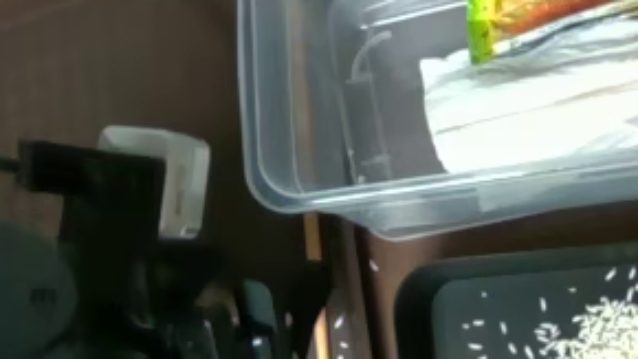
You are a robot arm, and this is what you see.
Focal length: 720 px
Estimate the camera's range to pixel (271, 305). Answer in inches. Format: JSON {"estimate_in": 12}
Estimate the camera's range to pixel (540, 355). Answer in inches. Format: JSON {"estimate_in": 13}
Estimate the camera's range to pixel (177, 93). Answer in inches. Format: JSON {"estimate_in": 17}
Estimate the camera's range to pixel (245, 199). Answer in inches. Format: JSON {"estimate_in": 16}
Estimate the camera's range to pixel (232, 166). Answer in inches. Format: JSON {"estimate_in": 16}
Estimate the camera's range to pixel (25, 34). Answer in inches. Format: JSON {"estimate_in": 19}
